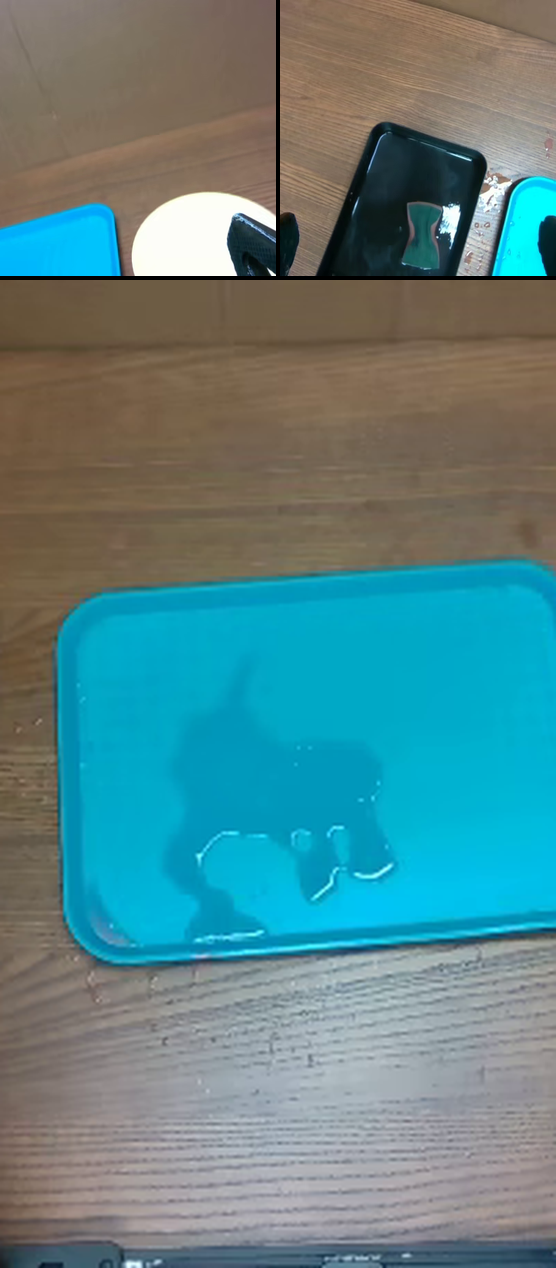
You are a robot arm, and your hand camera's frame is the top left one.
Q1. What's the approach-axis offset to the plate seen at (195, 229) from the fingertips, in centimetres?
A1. 18.6 cm

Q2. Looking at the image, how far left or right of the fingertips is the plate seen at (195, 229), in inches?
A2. right 4.7 in

